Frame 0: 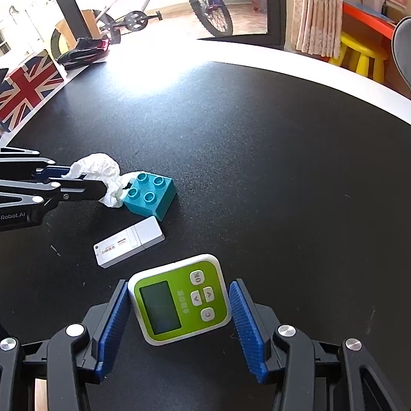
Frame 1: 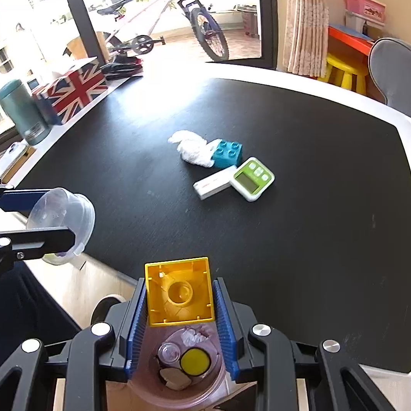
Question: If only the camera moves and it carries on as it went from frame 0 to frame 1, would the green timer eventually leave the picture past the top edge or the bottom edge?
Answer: The top edge.

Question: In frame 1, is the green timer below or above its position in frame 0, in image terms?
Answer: Above.

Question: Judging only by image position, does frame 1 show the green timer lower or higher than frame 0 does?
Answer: Higher.

